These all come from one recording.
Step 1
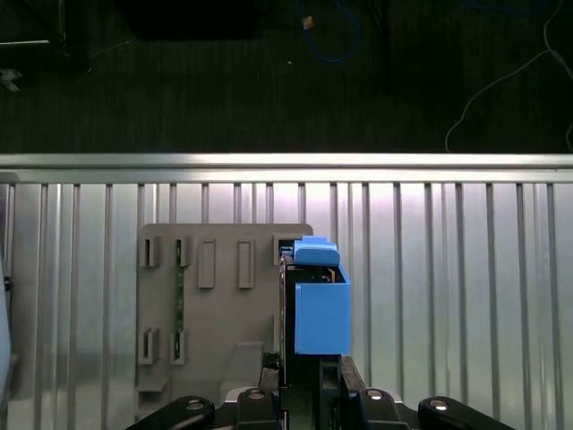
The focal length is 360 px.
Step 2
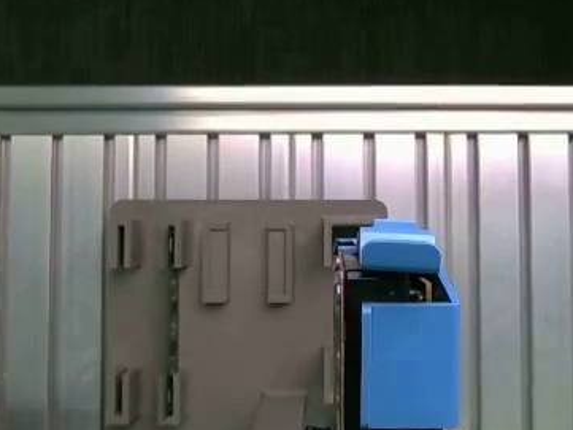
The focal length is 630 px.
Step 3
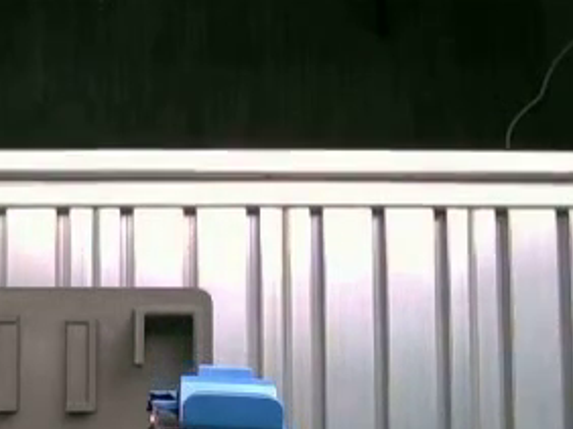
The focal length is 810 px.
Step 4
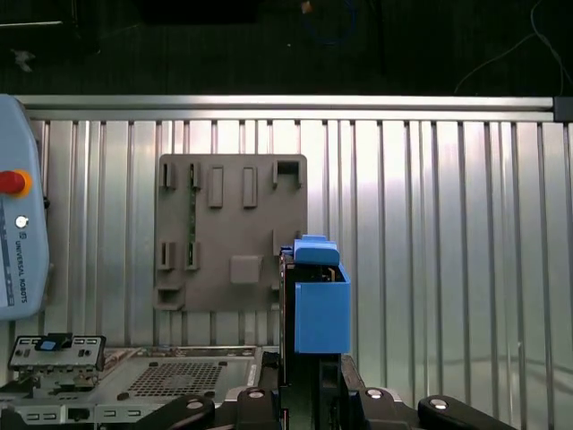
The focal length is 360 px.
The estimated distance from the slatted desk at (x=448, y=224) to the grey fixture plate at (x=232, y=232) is 31 cm.
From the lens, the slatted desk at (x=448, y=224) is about 51 cm away.
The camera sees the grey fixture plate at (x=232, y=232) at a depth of 49 cm.
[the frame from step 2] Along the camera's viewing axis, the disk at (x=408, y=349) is 12 cm out.
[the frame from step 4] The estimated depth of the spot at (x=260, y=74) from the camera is 133 cm.
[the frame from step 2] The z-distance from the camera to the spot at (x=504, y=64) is 126 cm.
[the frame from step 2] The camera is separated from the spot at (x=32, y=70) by 133 cm.
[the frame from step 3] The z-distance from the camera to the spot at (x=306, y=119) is 139 cm.
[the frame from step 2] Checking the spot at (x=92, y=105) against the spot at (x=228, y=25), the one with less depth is the spot at (x=92, y=105).
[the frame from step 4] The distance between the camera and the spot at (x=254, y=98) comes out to 51 cm.
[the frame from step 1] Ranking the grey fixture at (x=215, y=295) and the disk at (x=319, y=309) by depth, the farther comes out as the grey fixture.
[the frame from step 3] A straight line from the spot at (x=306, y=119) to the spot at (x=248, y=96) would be 10 cm long.
